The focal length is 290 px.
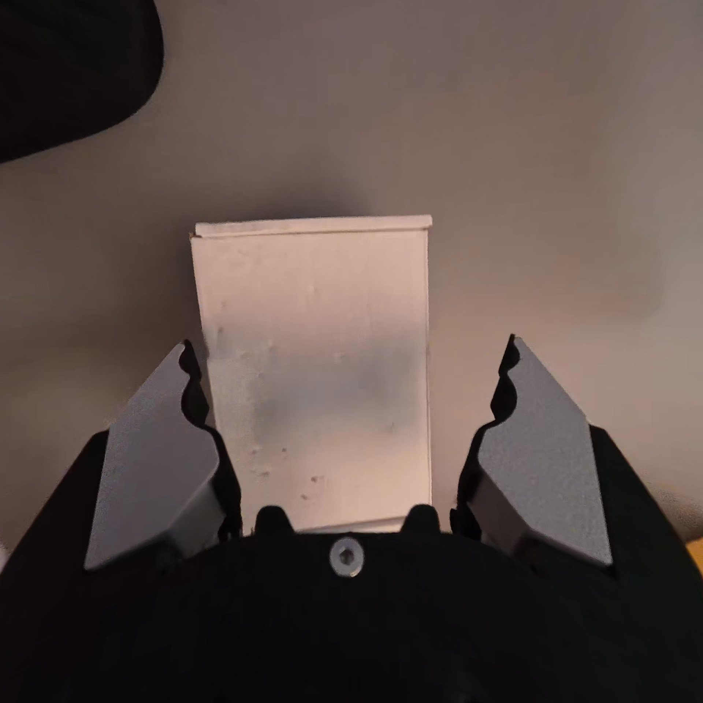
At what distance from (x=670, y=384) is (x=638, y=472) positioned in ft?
0.234

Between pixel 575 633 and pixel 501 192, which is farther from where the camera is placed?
pixel 501 192

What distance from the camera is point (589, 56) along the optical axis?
0.180 metres

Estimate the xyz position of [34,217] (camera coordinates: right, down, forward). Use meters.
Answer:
(-0.175, -0.074, 0.163)

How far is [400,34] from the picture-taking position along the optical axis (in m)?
0.168

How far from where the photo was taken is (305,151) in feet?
0.566

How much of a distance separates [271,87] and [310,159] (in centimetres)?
4.1

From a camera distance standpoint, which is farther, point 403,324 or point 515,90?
point 515,90

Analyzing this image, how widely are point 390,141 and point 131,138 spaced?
0.477 feet

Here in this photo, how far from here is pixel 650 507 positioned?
0.061 m

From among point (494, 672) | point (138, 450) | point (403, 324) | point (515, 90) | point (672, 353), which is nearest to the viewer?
point (494, 672)

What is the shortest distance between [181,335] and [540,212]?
24.2 centimetres

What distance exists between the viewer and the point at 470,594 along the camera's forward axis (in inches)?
1.80

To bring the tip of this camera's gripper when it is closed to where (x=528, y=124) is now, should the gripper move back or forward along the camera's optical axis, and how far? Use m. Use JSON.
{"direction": "forward", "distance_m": 0.030}

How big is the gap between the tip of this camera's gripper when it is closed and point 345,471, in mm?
72

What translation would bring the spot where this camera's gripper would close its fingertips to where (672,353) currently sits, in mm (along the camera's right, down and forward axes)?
(237, 15, 63)

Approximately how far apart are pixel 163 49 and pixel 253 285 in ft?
0.486

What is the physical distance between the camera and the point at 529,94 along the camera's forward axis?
18.0 centimetres

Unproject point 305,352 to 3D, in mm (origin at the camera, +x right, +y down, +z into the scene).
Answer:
(-21, 1, 133)

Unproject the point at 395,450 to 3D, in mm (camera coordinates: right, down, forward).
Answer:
(22, 49, 146)

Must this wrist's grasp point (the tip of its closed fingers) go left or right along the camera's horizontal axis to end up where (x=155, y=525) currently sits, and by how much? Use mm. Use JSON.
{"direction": "left", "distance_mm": 37}

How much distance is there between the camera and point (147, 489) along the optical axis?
2.54 inches

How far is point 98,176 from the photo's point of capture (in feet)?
0.537

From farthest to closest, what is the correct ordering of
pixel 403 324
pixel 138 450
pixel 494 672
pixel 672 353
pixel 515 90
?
pixel 672 353 > pixel 515 90 > pixel 403 324 > pixel 138 450 > pixel 494 672

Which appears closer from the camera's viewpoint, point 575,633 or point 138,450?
point 575,633

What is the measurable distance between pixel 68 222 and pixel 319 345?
0.163 metres

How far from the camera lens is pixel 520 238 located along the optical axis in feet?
0.634
